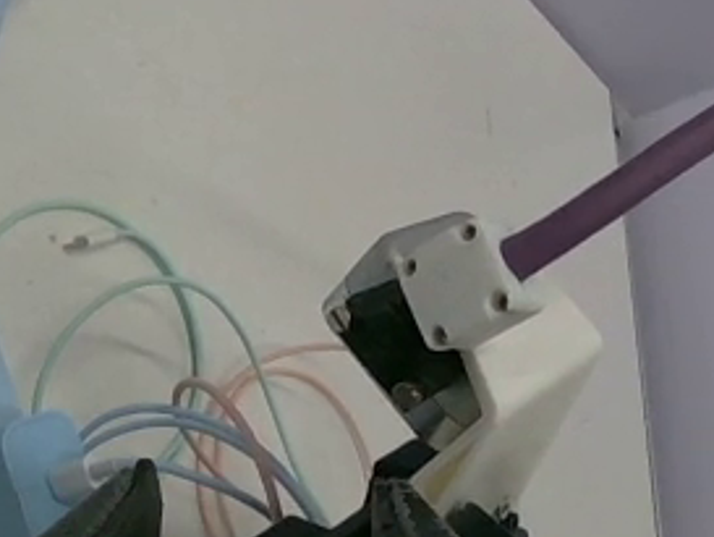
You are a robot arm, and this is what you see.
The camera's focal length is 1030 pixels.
Looking at this photo, what's the depth of the point at (704, 268), in cm? No need to be exact. Format: JSON

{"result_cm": 97}

Guess how far the point at (257, 124) is from the lens. Use cm. No need to be exact. Format: JSON

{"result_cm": 53}

What is the Euclidean distance between the point at (704, 475) and the point at (710, 77), in cm? No need to be exact. Format: JSON

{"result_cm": 38}

Find out if the point at (704, 475) is farther than 50 centimetres from the camera
Format: JSON

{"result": true}

